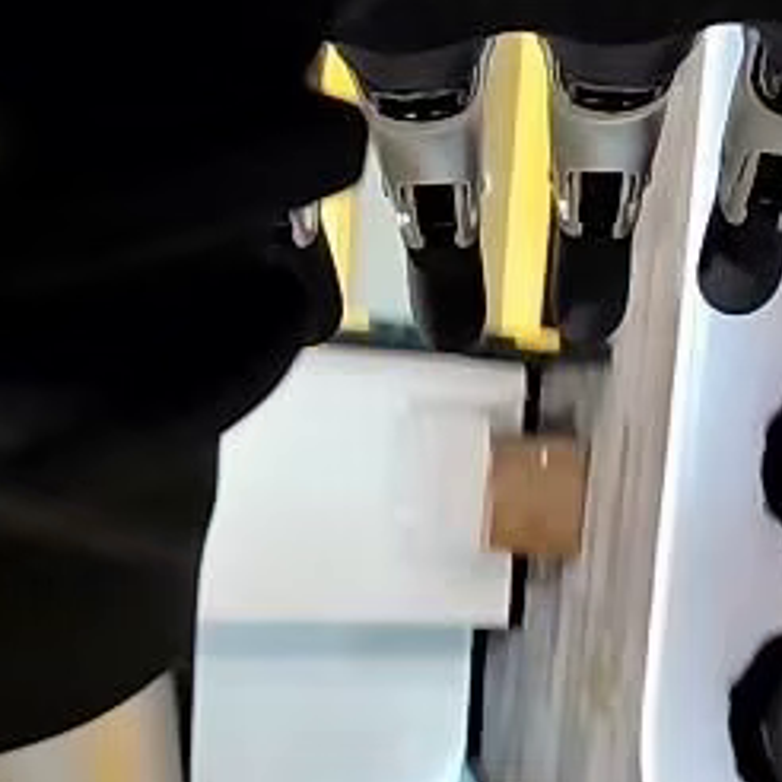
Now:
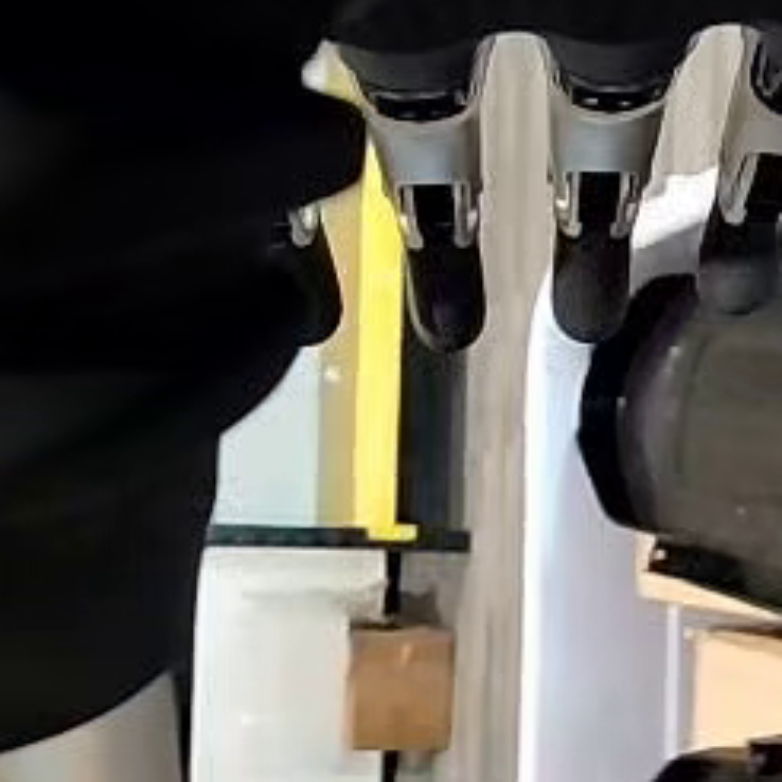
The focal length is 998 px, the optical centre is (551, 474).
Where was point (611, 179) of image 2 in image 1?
on the gripper
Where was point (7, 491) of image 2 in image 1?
on the gripper
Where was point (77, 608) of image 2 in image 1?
on the gripper
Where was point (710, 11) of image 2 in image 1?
on the gripper
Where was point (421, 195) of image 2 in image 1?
on the gripper
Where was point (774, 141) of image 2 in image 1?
on the gripper
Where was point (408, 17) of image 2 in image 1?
on the gripper
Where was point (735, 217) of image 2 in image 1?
on the gripper
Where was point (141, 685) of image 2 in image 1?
on the gripper
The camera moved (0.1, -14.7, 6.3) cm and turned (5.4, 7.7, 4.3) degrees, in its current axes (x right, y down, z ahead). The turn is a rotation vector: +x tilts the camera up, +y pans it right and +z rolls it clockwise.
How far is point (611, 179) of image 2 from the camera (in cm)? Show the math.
Same point in image 1: it moves with the camera, so can't triangulate
Estimated depth ~ 14.8 cm
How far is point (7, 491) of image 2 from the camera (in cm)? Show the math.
Same point in image 1: it moves with the camera, so can't triangulate
Estimated depth ~ 5.6 cm
